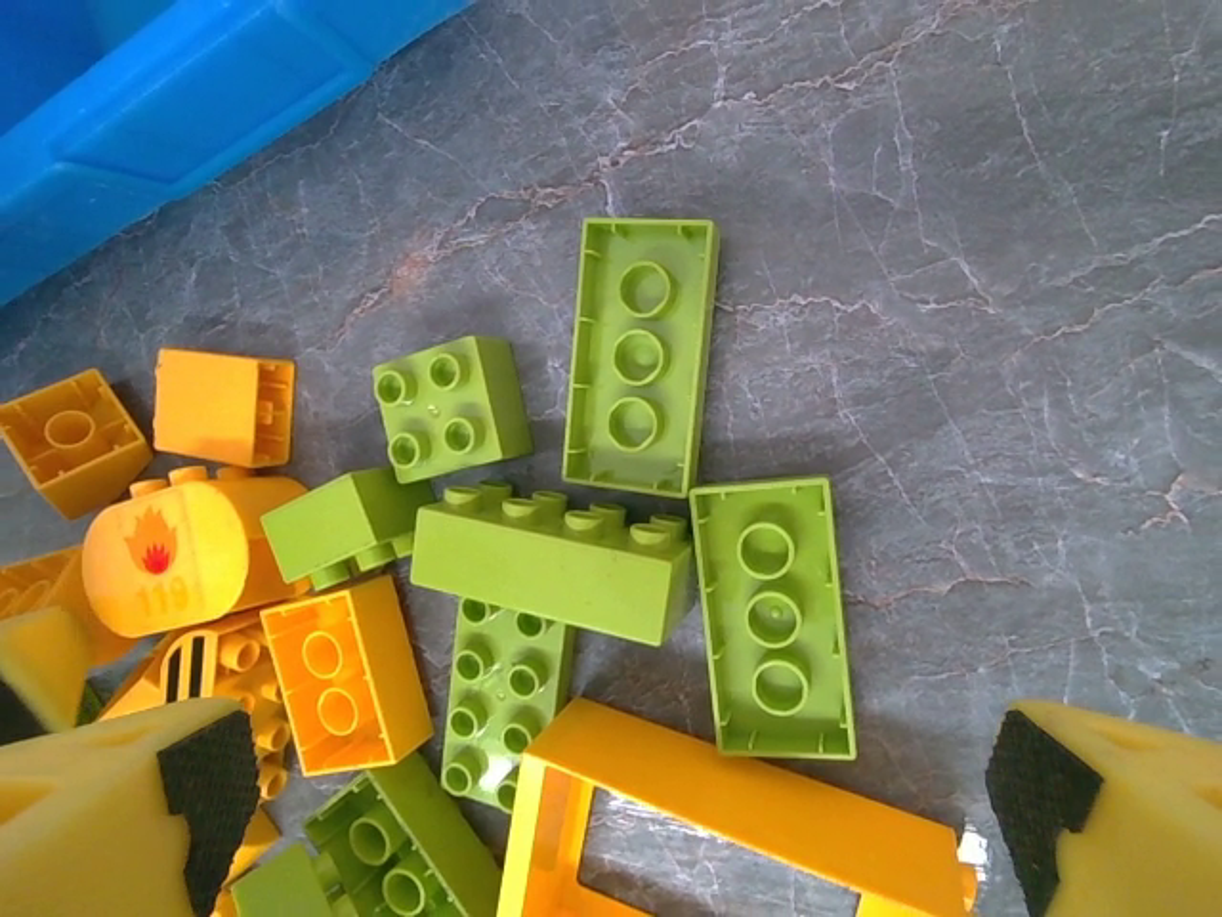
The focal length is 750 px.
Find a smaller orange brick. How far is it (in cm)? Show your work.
Location: (222, 405)
Edges: (157, 403), (290, 416)
Size in pixels = √((290 - 157)² + (416 - 403)²) = 134 px
Physical size ≈ 4.0 cm
Depth = focal length · physical size / size in pixels = 750 · 4.0 / 134 = 22.4 cm
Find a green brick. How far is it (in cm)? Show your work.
Location: (766, 533)
Edges: (759, 482), (787, 756)
Size in pixels = √((787 - 759)² + (756 - 482)²) = 275 px
Physical size ≈ 6.4 cm
Depth = focal length · physical size / size in pixels = 750 · 6.4 / 275 = 17.5 cm
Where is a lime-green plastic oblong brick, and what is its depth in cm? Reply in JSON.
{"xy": [592, 572], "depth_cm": 16.5}
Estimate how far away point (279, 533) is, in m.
0.192
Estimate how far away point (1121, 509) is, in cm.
15.8
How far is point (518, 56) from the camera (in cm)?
19.5
